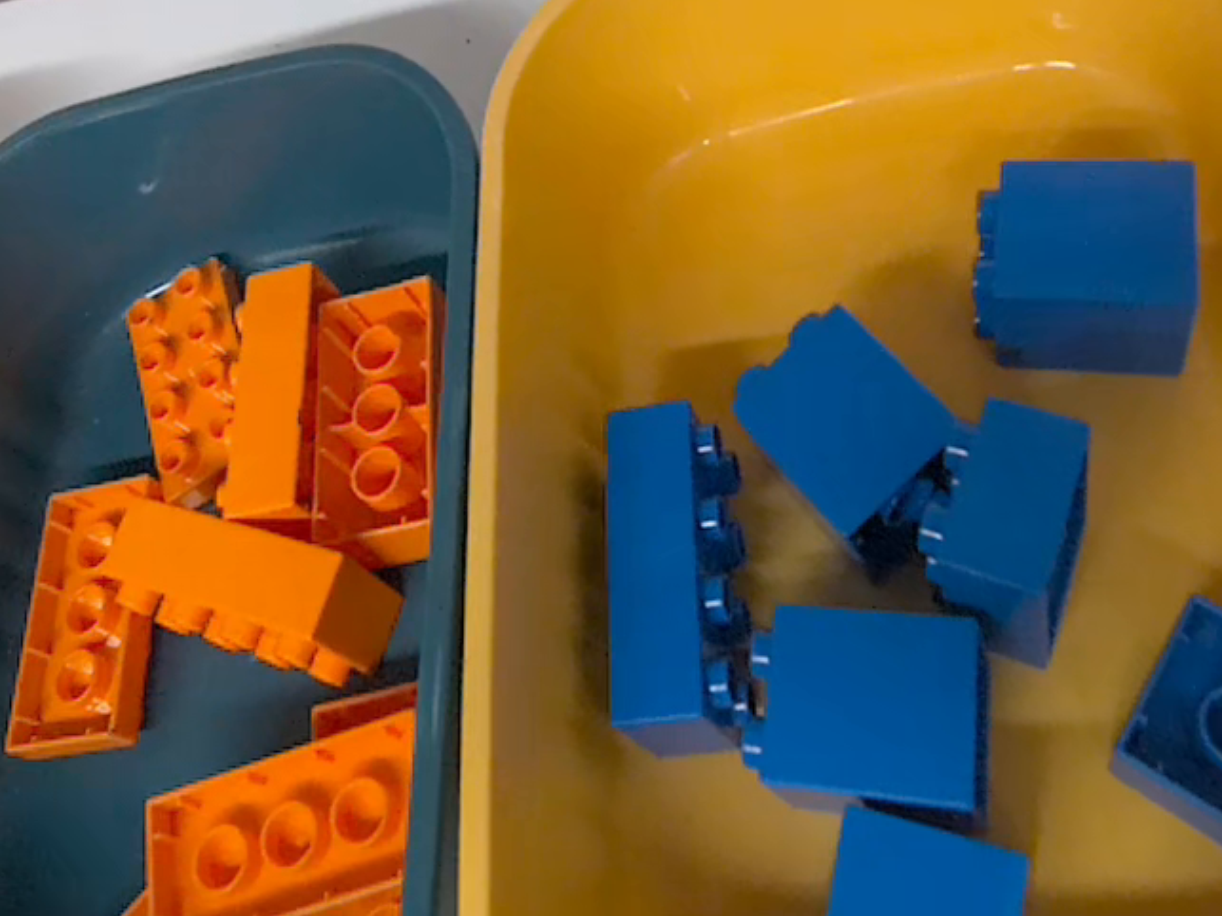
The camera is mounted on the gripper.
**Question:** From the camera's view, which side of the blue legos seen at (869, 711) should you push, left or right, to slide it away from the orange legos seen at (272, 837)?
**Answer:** Left

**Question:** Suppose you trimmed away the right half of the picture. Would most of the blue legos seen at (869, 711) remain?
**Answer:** No

